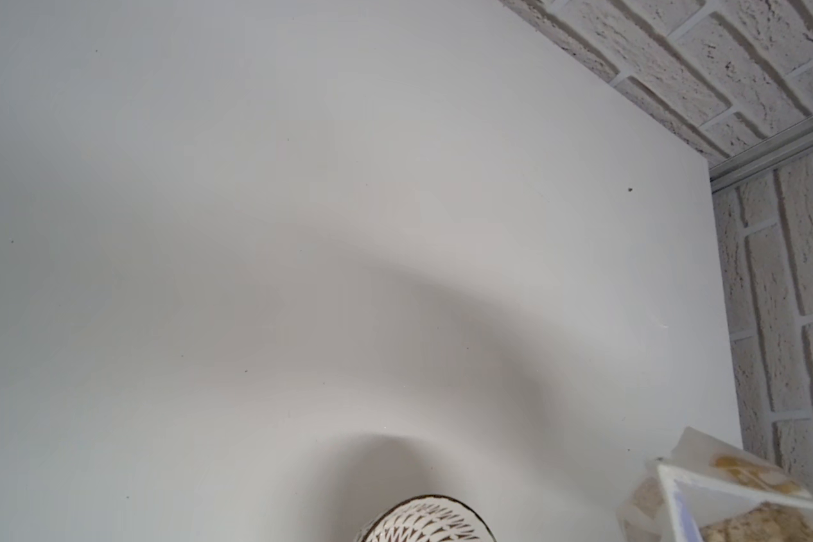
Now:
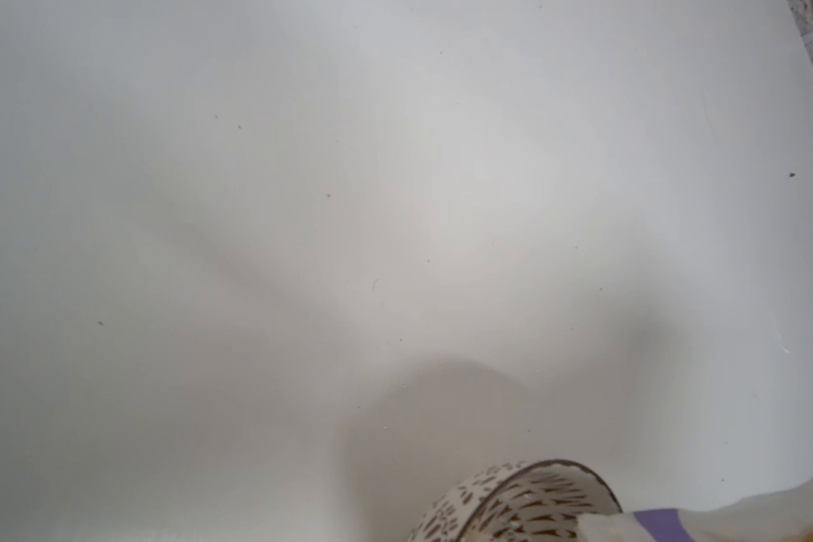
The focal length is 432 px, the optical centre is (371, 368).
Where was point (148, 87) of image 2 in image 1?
[129, 352]
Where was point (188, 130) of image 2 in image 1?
[156, 366]
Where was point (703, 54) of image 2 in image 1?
[514, 145]
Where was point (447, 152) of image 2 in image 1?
[321, 307]
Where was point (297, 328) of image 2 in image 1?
[245, 454]
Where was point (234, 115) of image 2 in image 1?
[180, 346]
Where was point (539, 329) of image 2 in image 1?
[420, 393]
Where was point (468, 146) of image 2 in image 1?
[335, 296]
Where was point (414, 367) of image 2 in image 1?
[330, 451]
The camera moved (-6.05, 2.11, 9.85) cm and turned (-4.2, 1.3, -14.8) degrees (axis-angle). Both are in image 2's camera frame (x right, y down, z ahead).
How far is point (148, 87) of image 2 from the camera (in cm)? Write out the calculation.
Same point in image 1: (129, 352)
Lens distortion: small, but non-square pixels can throw off triangulation
Depth by eye ≈ 13.1 cm
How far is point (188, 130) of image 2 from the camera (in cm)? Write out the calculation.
Same point in image 1: (156, 366)
Lens distortion: small, but non-square pixels can throw off triangulation
Depth by eye ≈ 13.7 cm
